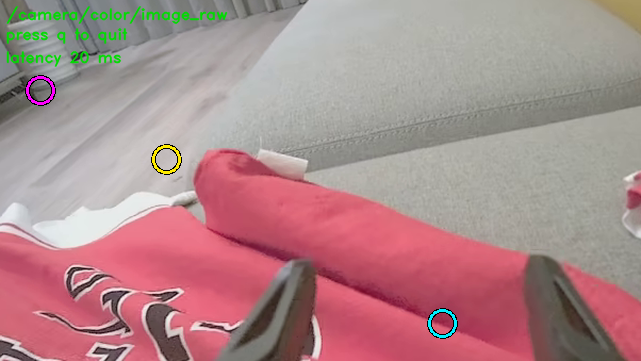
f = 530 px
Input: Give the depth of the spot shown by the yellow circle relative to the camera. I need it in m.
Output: approximately 1.65 m
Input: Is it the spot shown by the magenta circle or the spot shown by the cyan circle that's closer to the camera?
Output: the spot shown by the cyan circle
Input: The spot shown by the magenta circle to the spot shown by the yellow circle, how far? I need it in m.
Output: approximately 1.95 m
